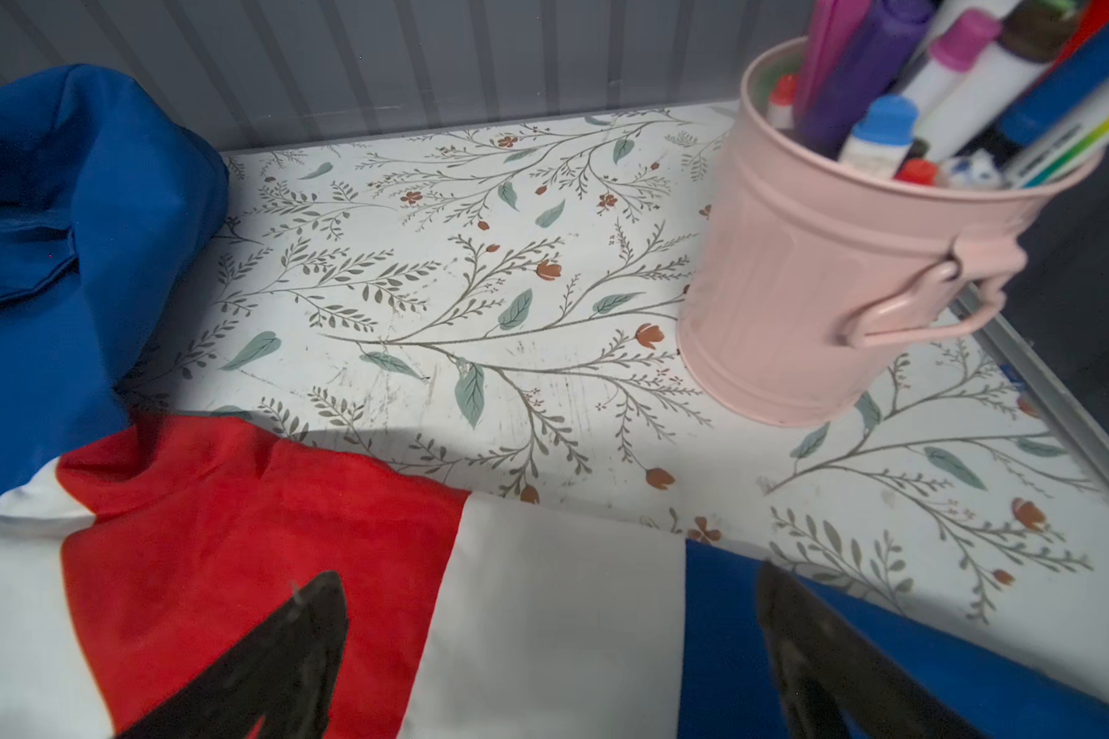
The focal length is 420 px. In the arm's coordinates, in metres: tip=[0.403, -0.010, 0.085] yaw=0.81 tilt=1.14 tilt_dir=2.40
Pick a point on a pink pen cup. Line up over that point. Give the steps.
Pink pen cup: pixel (821, 283)
Spot straight below the gripper: (571, 640)
Gap right in the picture ~ 0.085 m
Gap up in the picture ~ 0.086 m
Picture right, in the arm's axes = (cos(yaw), sin(yaw)) = (cos(0.81), sin(0.81)) = (0.689, 0.724)
Picture up, in the arm's axes = (-sin(yaw), cos(yaw)) = (-0.724, 0.689)
Move = gap right * picture right + gap up * picture up = 0.085 * (0.689, 0.724) + 0.086 * (-0.724, 0.689) = (-0.004, 0.121) m
Target = tip + move = (0.403, -0.010) + (-0.004, 0.121) = (0.399, 0.111) m
Length of the move = sqrt((-0.004)**2 + 0.121**2) = 0.121 m
Already lined up (within 0.02 m)? 0.121 >= 0.02, so no
